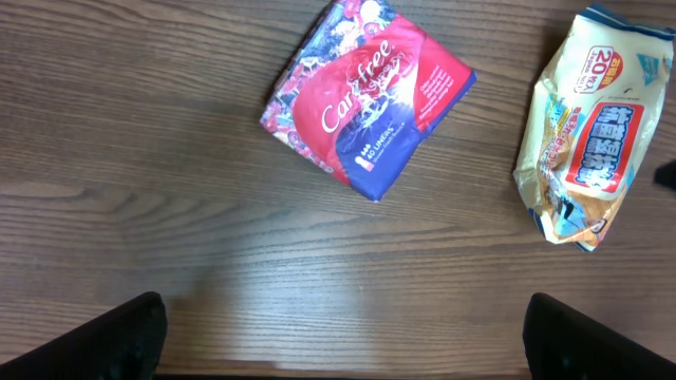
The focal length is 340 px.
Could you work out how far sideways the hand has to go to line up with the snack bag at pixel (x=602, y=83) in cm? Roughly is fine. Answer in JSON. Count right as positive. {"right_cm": 23}
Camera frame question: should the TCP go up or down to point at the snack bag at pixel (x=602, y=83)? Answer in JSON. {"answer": "up"}
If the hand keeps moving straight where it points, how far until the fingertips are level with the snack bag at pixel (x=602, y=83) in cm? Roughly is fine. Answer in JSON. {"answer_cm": 24}
